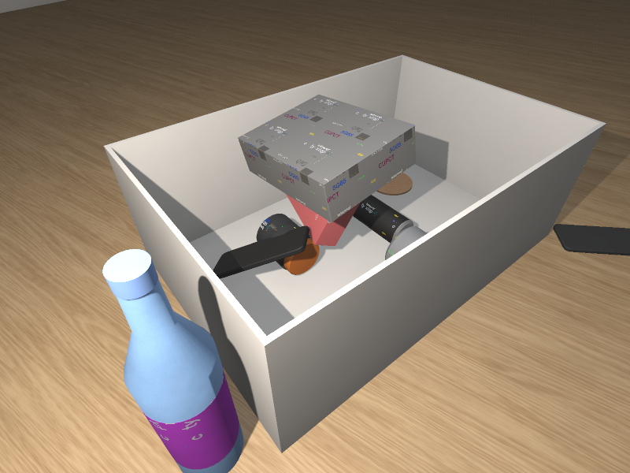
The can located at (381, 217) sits 69.0 cm from the camera.
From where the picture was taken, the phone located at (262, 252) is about 59.8 cm away.
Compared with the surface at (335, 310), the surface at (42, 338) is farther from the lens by 21.8 cm.
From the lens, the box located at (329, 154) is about 52.1 cm away.
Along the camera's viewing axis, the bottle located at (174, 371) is 30.2 cm out.
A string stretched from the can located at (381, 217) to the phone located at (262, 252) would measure 22.4 cm.
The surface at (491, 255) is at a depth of 56.6 cm.
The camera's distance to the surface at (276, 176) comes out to 57.1 cm.
